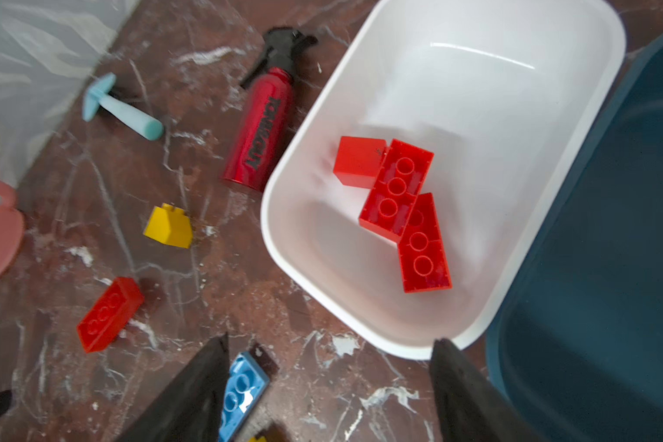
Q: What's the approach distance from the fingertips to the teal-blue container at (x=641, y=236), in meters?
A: 0.091
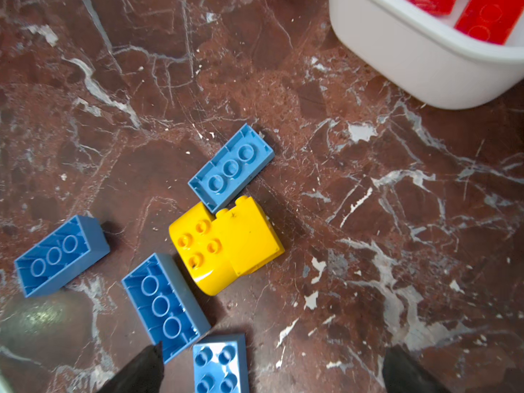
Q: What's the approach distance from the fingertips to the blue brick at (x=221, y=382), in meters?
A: 0.032
